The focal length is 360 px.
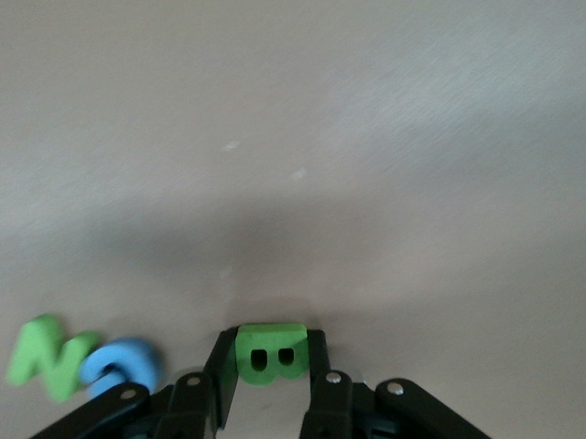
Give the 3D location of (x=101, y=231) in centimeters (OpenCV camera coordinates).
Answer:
(-8.5, 0.5, 15.5)

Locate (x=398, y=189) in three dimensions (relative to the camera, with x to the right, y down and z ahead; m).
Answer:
(0.043, -0.013, 0.146)

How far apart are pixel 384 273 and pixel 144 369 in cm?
11.2

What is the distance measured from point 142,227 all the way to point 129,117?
0.047 meters

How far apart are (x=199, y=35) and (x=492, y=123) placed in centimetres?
12.4

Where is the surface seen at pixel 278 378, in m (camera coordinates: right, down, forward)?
(-0.007, 0.071, 0.159)

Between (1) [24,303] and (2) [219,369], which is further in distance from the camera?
(1) [24,303]

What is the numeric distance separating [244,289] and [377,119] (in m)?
0.091

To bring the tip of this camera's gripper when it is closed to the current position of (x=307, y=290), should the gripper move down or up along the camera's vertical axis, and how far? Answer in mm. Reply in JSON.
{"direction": "up", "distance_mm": 30}

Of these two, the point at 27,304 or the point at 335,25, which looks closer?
the point at 335,25

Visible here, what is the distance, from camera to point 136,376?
153 mm

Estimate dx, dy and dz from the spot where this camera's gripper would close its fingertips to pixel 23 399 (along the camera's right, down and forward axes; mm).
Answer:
(-118, 25, 3)

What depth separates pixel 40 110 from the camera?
0.491 feet

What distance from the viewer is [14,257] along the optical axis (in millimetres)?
158

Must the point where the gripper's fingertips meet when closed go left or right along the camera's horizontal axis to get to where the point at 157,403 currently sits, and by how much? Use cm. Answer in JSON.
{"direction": "left", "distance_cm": 3.3}

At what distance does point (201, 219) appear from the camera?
0.499ft

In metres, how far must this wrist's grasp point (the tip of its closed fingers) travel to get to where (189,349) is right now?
0.037

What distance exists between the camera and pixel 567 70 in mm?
138

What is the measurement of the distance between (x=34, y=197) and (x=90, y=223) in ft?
0.090

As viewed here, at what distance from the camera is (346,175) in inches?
5.77

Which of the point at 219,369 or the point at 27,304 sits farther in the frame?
the point at 27,304

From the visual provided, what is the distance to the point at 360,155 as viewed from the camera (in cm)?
14.6

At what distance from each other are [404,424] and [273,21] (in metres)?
0.149

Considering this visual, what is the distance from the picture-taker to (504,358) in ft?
0.502

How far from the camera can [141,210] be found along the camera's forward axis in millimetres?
153
